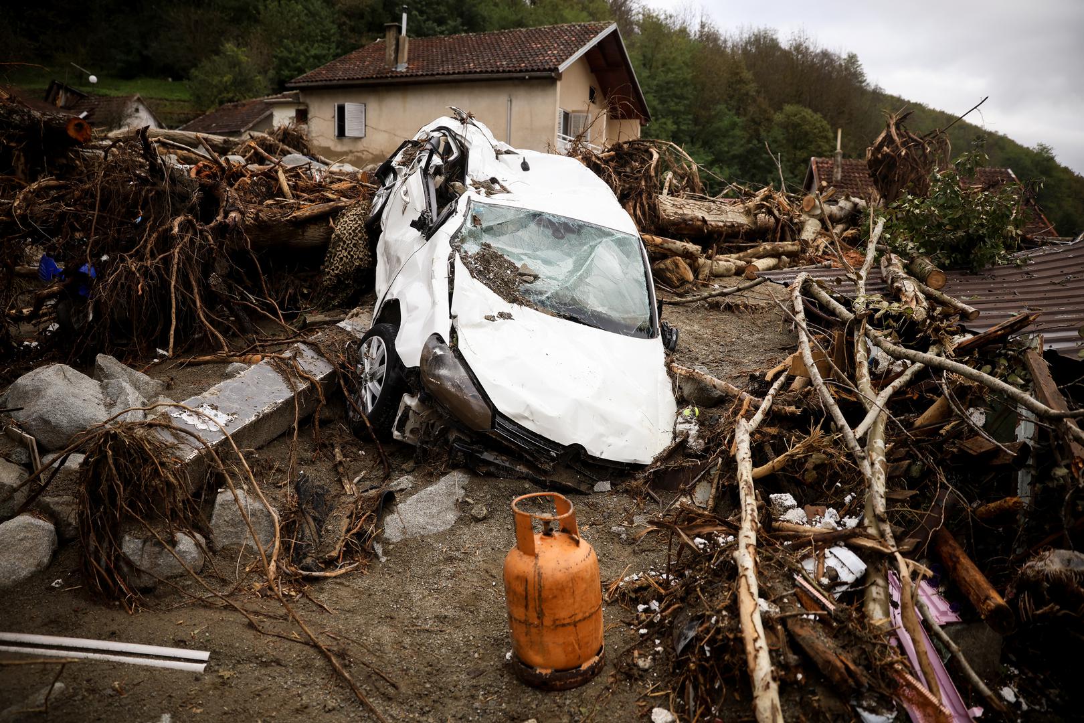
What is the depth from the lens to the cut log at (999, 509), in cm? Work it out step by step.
Edges: (977, 519), (1024, 503)
Physical size across the line of sight ≈ 26.0 cm
Size in the image = √((1024 − 977)² + (519 − 503)²) = 50 px
Focal length ≈ 660 px
Distance = focal length × physical size / size in the image = 660 × 26.0 / 50 = 343.2 cm
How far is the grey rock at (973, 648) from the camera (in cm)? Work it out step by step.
Edges: (950, 623), (993, 679)
Physical size across the line of sight ≈ 33.6 cm
Size in the image = √((993 − 950)² + (679 − 623)²) = 71 px
Distance = focal length × physical size / size in the image = 660 × 33.6 / 71 = 312.3 cm
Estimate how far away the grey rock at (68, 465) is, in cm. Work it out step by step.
Edges: (42, 460), (85, 457)
Physical size across the line of sight ≈ 28.0 cm
Size in the image = √((85 − 42)² + (460 − 457)²) = 43 px
Distance = focal length × physical size / size in the image = 660 × 28.0 / 43 = 429.8 cm
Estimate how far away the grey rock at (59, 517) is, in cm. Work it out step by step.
Edges: (61, 496), (61, 540)
Physical size across the line of sight ≈ 26.1 cm
Size in the image = 540 − 496 = 44 px
Distance = focal length × physical size / size in the image = 660 × 26.1 / 44 = 391.5 cm
